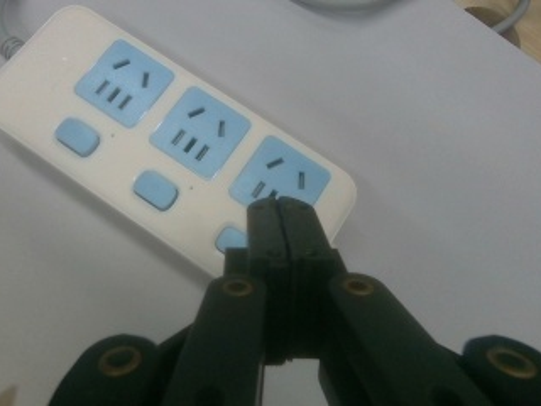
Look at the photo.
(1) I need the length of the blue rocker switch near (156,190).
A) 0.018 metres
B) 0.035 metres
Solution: A
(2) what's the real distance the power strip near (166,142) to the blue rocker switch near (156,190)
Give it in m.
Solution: 0.022 metres
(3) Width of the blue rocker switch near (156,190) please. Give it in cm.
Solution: 1.3 centimetres
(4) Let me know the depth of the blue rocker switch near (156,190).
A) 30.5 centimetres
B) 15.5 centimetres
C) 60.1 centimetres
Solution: B
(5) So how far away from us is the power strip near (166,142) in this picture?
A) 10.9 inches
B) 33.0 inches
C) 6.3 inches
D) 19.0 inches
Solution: C
